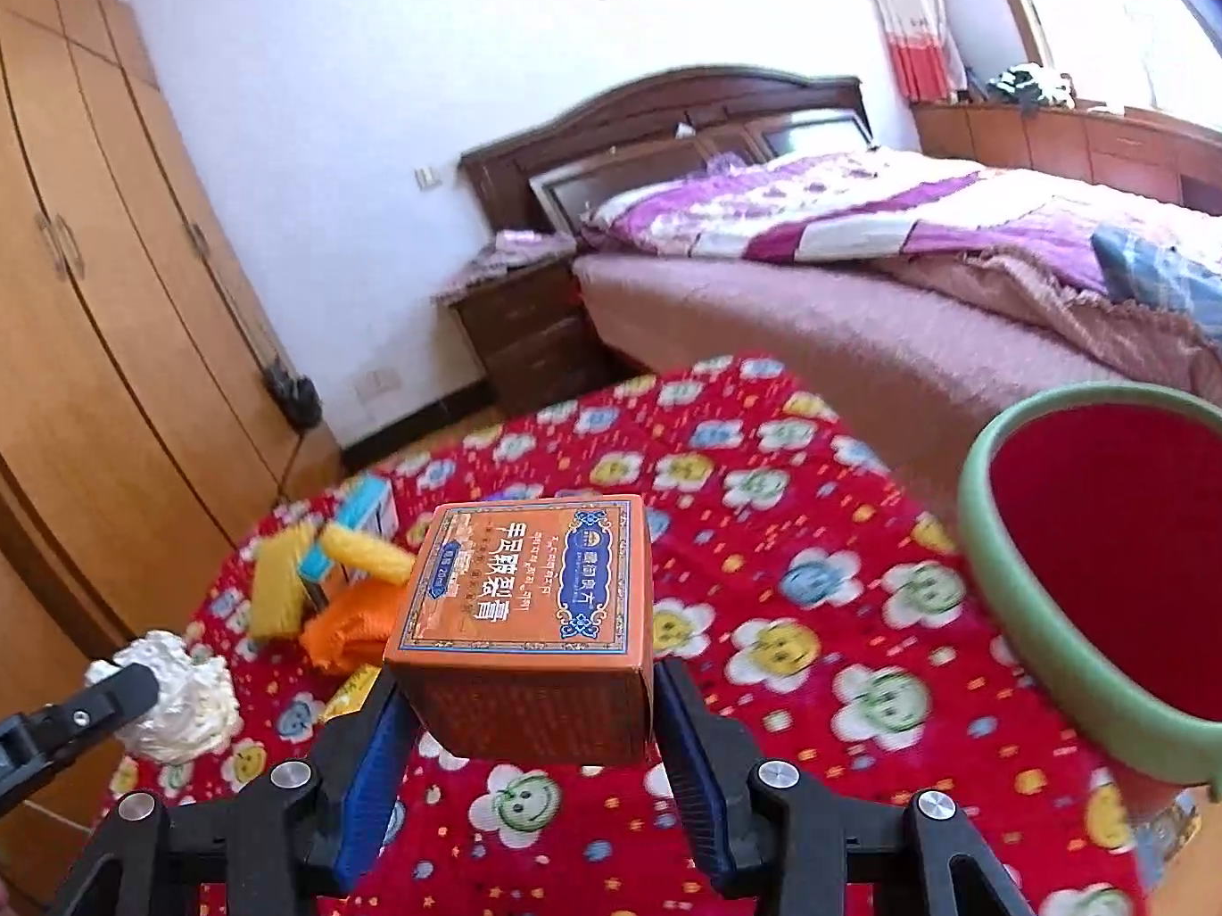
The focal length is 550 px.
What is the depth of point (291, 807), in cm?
6.8
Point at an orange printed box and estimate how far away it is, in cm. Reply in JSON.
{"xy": [520, 649], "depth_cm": 9.6}
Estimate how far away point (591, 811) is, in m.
0.187
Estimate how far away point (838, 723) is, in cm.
17.3
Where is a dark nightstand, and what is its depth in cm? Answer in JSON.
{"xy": [525, 324], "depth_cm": 176.3}
